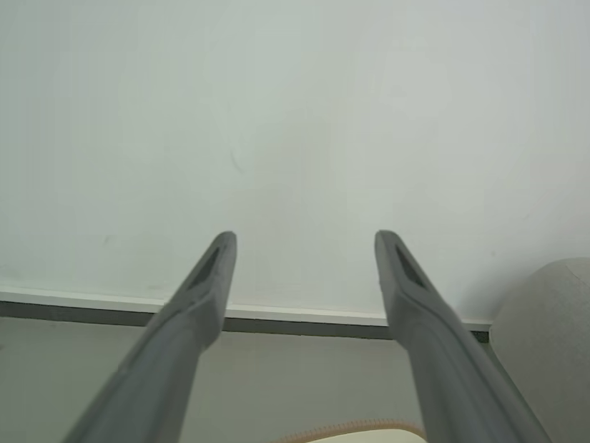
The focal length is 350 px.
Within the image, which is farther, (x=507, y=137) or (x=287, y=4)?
(x=507, y=137)

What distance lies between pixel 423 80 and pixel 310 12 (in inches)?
7.90

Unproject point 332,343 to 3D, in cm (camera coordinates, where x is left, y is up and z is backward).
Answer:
(-8.0, -26.5, -77.7)

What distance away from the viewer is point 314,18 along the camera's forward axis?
470 millimetres

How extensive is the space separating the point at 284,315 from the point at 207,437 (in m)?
0.261

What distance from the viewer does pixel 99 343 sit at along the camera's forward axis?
0.660 m

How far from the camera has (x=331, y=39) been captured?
1.594 ft

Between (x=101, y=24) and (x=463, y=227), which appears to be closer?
(x=101, y=24)

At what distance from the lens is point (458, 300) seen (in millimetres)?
789

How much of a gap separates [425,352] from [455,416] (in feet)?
0.058

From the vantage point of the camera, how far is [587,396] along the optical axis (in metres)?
0.492

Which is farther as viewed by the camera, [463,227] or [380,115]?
[463,227]

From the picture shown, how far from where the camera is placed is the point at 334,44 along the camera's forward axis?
490 millimetres

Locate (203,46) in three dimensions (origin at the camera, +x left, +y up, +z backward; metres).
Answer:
(0.126, 0.240, -0.471)

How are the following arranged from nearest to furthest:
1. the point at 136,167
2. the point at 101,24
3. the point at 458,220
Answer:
1. the point at 101,24
2. the point at 136,167
3. the point at 458,220

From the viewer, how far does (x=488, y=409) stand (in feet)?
0.228

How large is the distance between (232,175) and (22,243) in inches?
14.59

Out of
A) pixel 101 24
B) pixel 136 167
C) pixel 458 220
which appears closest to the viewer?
pixel 101 24

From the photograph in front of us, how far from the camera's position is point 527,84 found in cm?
55.4

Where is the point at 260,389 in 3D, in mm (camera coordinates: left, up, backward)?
(63, -305, -649)

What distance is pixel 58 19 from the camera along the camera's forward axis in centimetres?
43.2

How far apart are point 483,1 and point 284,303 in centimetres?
62.3

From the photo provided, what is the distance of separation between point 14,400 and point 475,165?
0.848 m
